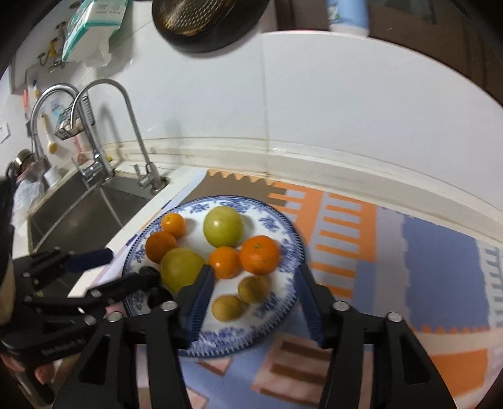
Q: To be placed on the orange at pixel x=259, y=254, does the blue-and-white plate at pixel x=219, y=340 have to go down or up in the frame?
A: up
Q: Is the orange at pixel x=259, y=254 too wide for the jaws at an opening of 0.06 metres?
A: nope
